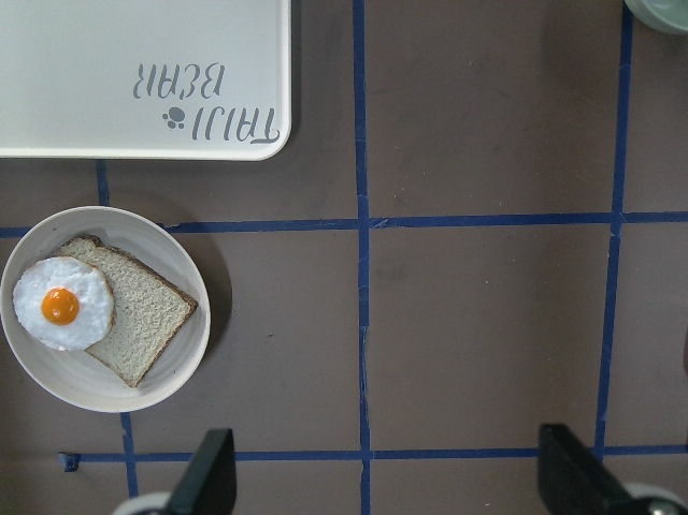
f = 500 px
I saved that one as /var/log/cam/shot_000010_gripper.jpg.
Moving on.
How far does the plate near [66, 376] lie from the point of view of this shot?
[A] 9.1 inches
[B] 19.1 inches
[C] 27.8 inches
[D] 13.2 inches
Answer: [B] 19.1 inches
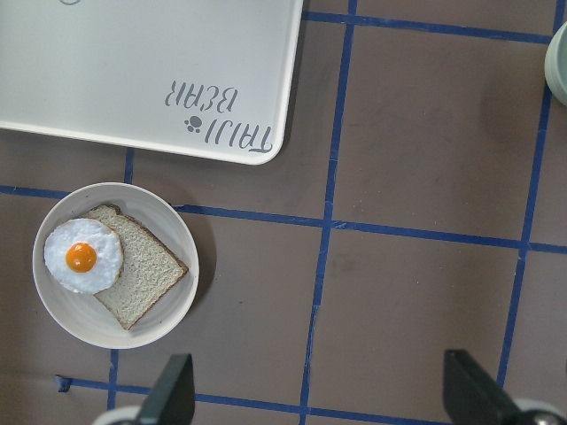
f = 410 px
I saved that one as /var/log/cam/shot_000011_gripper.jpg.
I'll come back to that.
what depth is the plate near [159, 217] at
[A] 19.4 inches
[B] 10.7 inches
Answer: [A] 19.4 inches
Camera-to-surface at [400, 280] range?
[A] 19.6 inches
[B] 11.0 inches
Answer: [A] 19.6 inches
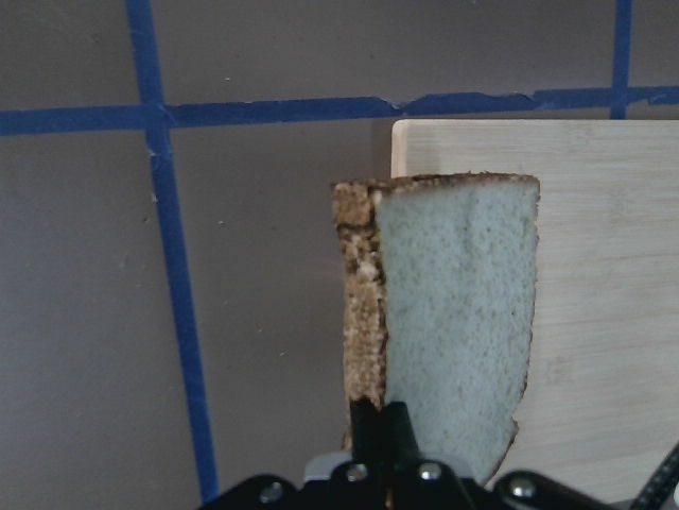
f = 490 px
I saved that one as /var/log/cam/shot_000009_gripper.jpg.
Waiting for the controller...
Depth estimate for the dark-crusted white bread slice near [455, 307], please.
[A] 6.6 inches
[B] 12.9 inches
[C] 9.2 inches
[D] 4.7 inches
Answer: [A] 6.6 inches
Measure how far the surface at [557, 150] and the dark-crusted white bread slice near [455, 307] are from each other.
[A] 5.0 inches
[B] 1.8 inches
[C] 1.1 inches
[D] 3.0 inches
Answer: [A] 5.0 inches
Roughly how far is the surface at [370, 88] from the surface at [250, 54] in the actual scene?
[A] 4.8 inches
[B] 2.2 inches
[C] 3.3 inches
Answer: [B] 2.2 inches
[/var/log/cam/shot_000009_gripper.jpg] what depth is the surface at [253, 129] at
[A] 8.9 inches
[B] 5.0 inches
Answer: [A] 8.9 inches
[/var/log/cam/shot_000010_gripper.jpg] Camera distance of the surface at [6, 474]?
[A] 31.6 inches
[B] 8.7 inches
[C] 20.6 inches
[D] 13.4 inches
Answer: [C] 20.6 inches
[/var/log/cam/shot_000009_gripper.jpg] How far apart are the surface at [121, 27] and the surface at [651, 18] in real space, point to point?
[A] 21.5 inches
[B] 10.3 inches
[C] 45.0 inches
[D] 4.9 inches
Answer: [B] 10.3 inches
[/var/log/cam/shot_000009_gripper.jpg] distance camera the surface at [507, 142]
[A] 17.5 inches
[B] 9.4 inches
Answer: [B] 9.4 inches
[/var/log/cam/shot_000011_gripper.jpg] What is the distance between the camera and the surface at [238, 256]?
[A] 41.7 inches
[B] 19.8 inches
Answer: [B] 19.8 inches
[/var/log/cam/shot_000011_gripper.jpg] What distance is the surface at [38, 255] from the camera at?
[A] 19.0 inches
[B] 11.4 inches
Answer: [A] 19.0 inches
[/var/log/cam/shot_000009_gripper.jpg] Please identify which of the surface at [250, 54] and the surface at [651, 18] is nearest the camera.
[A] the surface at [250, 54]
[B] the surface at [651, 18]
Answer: [A] the surface at [250, 54]
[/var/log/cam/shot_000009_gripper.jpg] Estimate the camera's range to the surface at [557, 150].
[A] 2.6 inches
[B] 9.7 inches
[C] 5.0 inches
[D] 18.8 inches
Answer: [B] 9.7 inches
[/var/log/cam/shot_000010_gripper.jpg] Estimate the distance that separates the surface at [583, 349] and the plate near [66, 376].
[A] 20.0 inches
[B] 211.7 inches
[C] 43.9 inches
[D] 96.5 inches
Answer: [A] 20.0 inches
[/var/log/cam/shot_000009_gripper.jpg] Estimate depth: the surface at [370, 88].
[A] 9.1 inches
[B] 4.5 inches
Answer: [A] 9.1 inches
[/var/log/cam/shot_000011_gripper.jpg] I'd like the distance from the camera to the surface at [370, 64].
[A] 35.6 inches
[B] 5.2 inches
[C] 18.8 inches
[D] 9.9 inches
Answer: [C] 18.8 inches
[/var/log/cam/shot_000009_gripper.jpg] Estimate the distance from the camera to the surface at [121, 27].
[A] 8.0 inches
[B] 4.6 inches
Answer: [A] 8.0 inches
